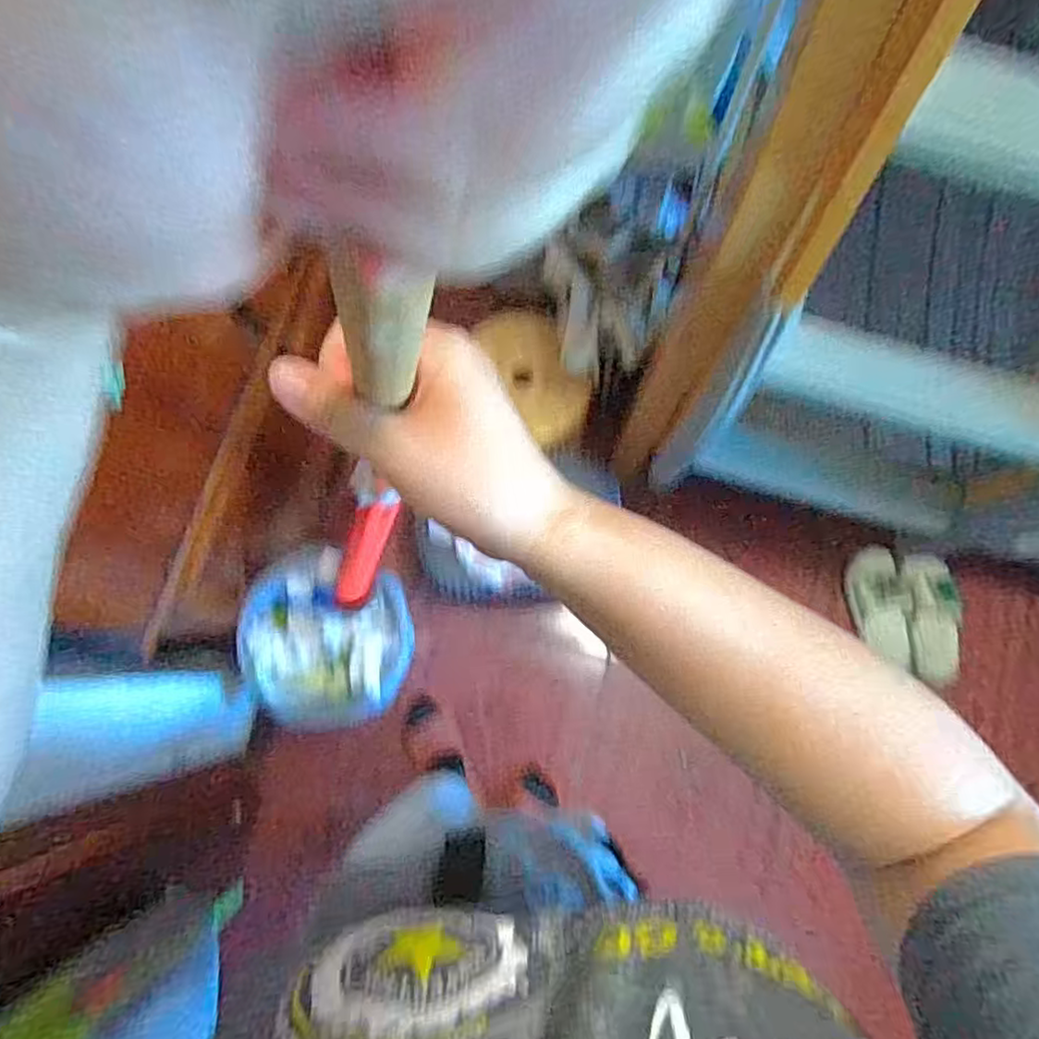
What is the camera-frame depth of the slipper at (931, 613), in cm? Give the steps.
Edges: (925, 553), (944, 688)
Physical size across the view ~ 26.6 cm
Apparent size = sqrt((944 - 925)**2 + (688 - 553)**2) = 136 px
Focal length ~ 650 px
Distance from the camera = focal length * physical size / apparent size = 650 * 26.6 / 136 = 127.1 cm
